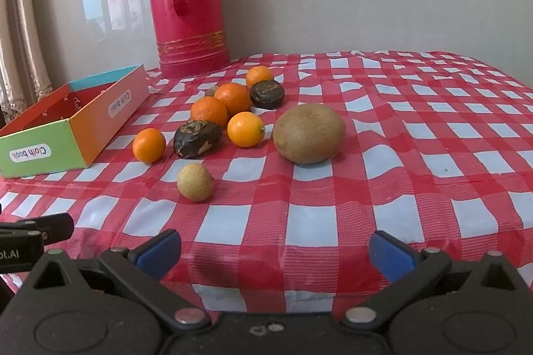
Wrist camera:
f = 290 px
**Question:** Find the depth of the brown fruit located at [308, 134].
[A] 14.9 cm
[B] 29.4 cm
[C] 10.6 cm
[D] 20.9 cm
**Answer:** [D]

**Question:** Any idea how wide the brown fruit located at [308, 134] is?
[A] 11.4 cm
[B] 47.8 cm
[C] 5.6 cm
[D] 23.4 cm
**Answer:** [C]

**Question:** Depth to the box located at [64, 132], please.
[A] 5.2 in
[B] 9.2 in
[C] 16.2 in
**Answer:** [B]

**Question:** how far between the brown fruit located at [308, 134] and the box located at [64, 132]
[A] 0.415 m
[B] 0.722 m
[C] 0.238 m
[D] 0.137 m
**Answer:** [C]

